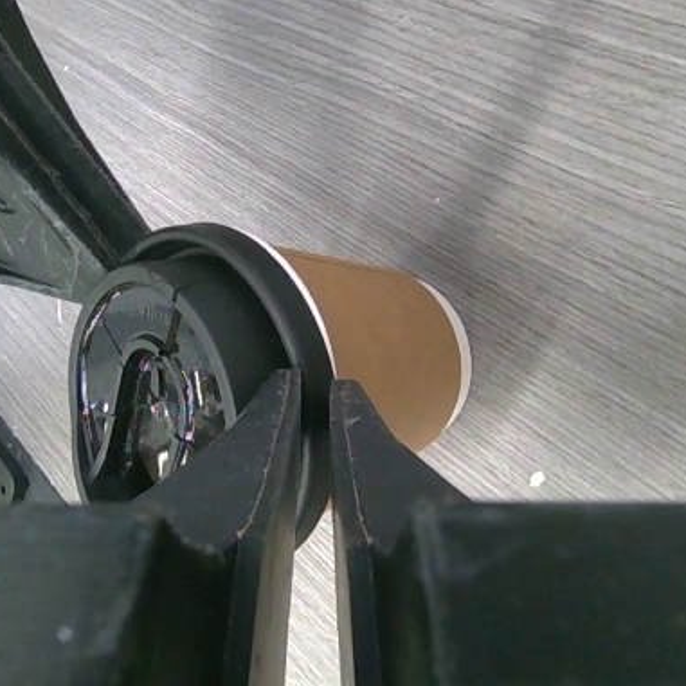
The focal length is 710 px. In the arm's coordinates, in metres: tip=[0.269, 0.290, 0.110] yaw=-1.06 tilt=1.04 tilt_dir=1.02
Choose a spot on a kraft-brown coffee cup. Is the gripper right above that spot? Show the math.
Kraft-brown coffee cup: pixel (393, 332)
Spot straight below the gripper: (510, 366)
Gap right in the image ≈ -0.009 m
Gap up in the image ≈ 0.013 m
Image right, in the arm's axes = (cos(yaw), sin(yaw)) = (cos(-1.06), sin(-1.06)) = (0.489, -0.872)
Image up, in the arm's axes = (-sin(yaw), cos(yaw)) = (0.872, 0.489)
Move = gap right * image right + gap up * image up = -0.009 * (0.489, -0.872) + 0.013 * (0.872, 0.489) = (0.007, 0.014) m
Target = tip + move = (0.269, 0.290) + (0.007, 0.014) = (0.276, 0.304) m
Length of the move = sqrt(0.007^2 + 0.014^2) = 0.016 m
Lined up (within 0.02 m)? 0.016 < 0.02, so yes
